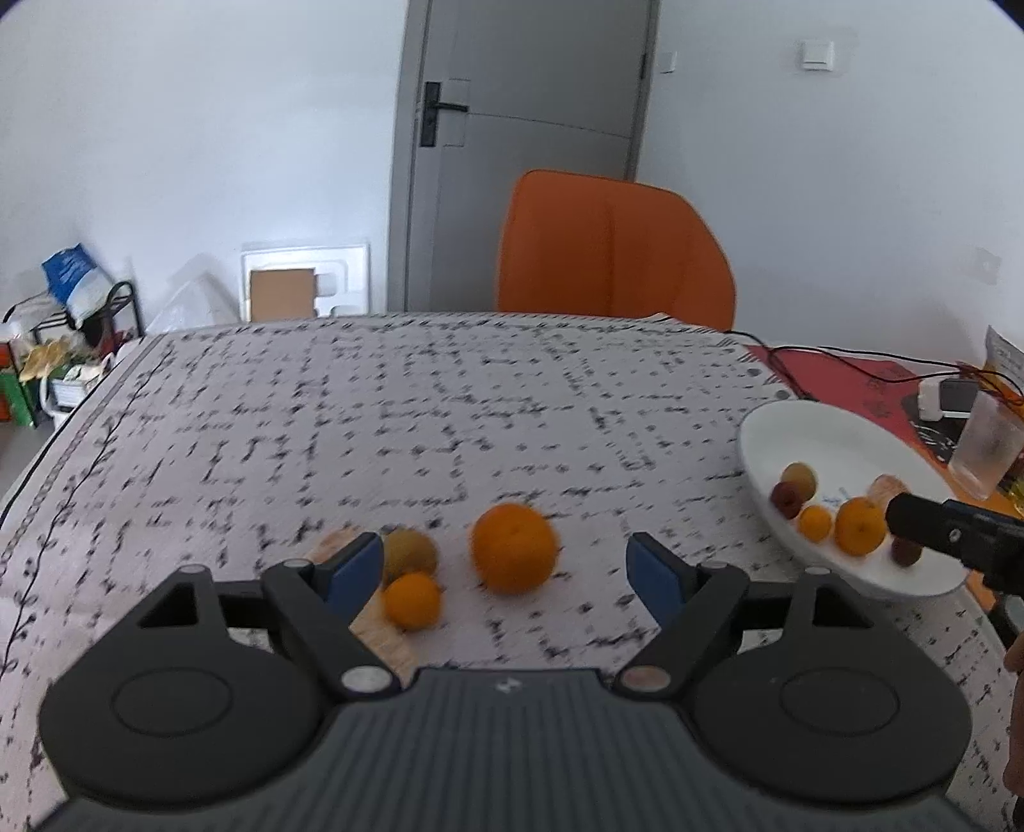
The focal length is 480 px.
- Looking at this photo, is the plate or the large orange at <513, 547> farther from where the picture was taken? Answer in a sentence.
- The plate is the farther one.
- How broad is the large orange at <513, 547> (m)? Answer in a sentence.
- That'd be about 0.039 m.
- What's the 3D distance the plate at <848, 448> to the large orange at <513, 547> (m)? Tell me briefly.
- About 0.303 m, straight-line.
